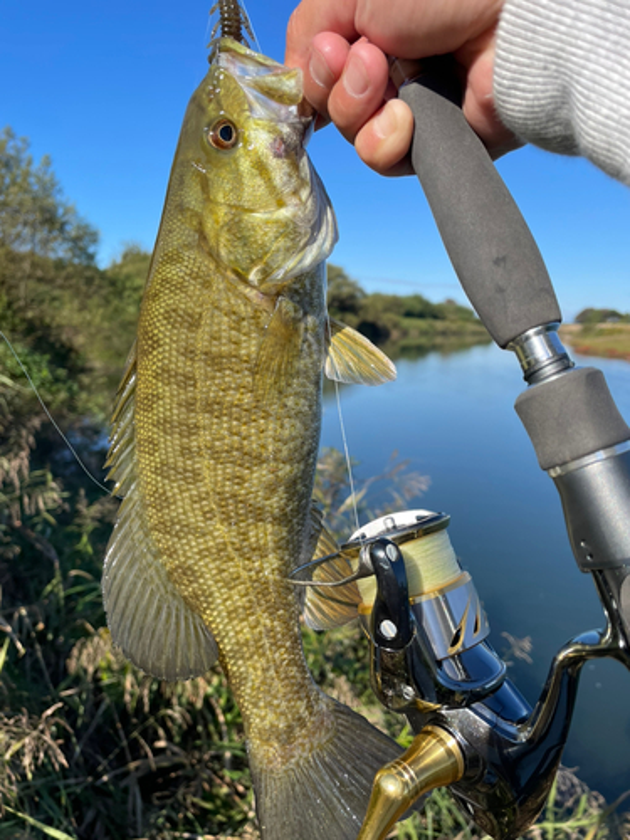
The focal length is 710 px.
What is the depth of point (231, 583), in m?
0.346
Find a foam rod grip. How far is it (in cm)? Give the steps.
Pixel: (476, 210)
Edge pixels: (419, 76), (526, 328)
Span in the image = √((526 - 419)² + (328 - 76)²) = 274 px
Physical span ≈ 11.3 cm
Depth = focal length · physical span / span in the image = 710 · 11.3 / 274 = 29.3 cm
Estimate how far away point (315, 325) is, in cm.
34.9
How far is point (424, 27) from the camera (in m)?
0.326
